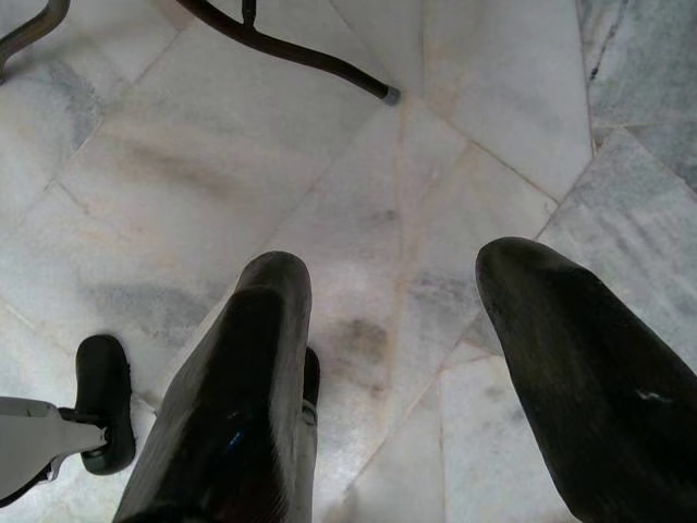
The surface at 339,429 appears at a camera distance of sixty-four centimetres.
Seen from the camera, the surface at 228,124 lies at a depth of sixty-seven centimetres.
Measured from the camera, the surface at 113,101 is sixty-seven centimetres away.
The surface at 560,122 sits sixty-eight centimetres from the camera.
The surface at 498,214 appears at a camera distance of sixty-seven centimetres.
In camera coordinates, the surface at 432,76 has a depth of sixty-eight centimetres.
